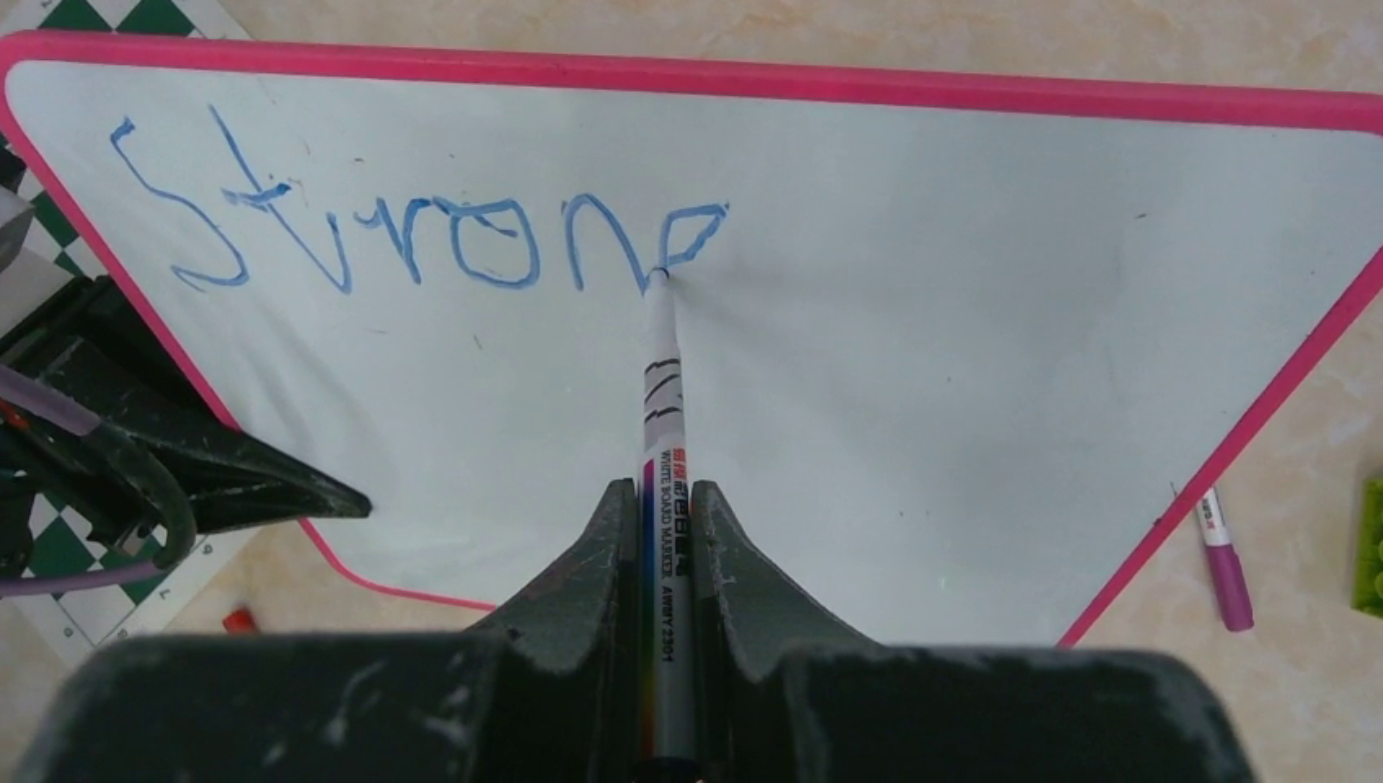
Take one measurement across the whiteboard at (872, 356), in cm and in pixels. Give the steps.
Physical size: about 35.3 cm
Endpoints: (150, 320), (1298, 378)
Apparent size = sqrt((1298 - 150)^2 + (378 - 320)^2) = 1149 px
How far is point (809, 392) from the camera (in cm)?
21.8
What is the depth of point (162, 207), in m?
0.205
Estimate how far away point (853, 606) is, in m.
0.307
